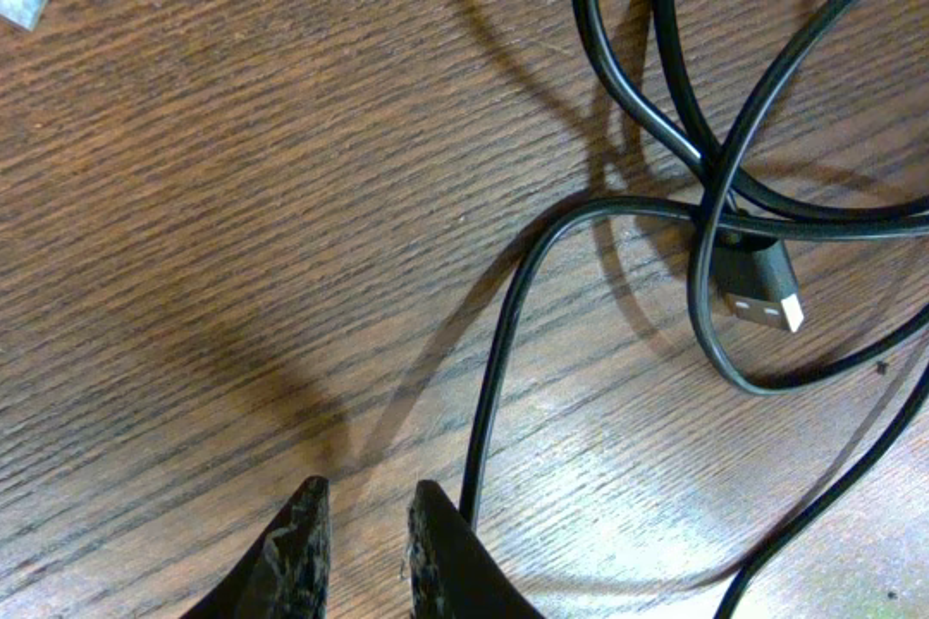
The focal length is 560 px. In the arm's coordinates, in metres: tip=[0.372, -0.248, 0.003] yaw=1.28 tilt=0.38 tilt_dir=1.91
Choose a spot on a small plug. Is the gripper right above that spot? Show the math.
Small plug: at (750, 265)
Going straight down, the gripper lands at: (358, 472)
Error right in the picture ≈ 0.082 m
Error up in the picture ≈ 0.038 m
Picture right, in the arm's axes = (cos(yaw), sin(yaw)) = (cos(1.28), sin(1.28)) = (0.287, 0.958)
Picture up, in the arm's axes = (-sin(yaw), cos(yaw)) = (-0.958, 0.287)
Move = error right × picture right + error up × picture up = 0.082 × (0.287, 0.958) + 0.038 × (-0.958, 0.287) = (-0.013, 0.089) m
New position = tip + move = (0.372, -0.248) + (-0.013, 0.089) = (0.359, -0.159) m
Length of the move = √((-0.013)² + 0.089²) = 0.090 m
Lined up (within 0.02 m)? 0.090 ≥ 0.02, so no
